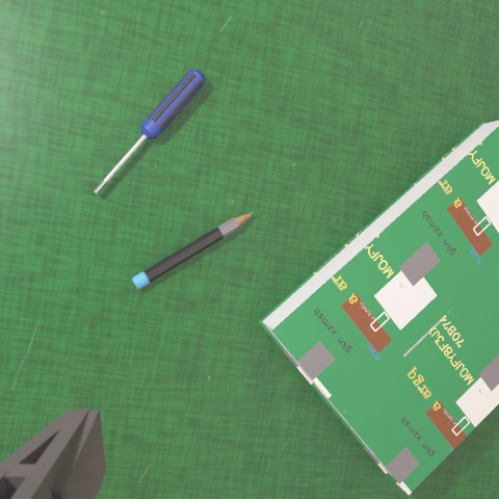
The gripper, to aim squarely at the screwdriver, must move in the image up.
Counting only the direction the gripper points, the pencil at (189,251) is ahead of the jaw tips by 28.4 centimeters.
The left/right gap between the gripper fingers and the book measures 12.1 centimeters right.
